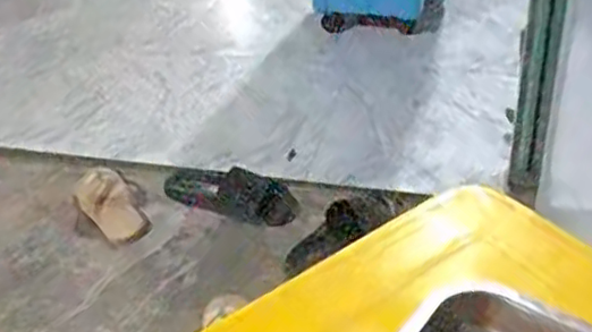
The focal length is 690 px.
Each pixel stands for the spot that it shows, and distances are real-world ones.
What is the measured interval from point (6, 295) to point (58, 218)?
24.9 centimetres

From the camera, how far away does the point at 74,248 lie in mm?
1359

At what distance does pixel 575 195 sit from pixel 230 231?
619mm

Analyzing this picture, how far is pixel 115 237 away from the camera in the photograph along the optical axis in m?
1.37

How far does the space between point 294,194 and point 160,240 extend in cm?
27.3

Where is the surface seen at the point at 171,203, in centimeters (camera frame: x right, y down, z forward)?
(-25.4, 7.5, 141.0)

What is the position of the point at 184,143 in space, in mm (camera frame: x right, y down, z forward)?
(-270, -55, 1663)

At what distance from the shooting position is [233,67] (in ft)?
6.18

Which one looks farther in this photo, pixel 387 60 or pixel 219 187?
pixel 387 60

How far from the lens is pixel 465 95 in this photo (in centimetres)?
166.9

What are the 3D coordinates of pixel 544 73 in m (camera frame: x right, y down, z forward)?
(0.418, -0.157, 1.166)

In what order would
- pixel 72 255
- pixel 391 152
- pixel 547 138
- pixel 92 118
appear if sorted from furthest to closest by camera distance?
1. pixel 92 118
2. pixel 391 152
3. pixel 72 255
4. pixel 547 138

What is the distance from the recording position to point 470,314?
448 mm

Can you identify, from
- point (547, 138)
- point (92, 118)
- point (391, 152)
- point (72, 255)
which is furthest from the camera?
point (92, 118)

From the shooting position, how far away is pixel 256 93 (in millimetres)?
1792

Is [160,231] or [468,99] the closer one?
[160,231]

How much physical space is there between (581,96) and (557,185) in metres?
0.17

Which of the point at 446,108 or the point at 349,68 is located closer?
the point at 446,108

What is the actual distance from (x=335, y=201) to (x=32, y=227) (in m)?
0.67

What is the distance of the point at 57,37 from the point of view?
202.2 cm

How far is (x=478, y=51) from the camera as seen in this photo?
184.4 centimetres

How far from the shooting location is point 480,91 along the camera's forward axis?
1.68 meters

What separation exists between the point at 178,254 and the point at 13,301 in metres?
0.30
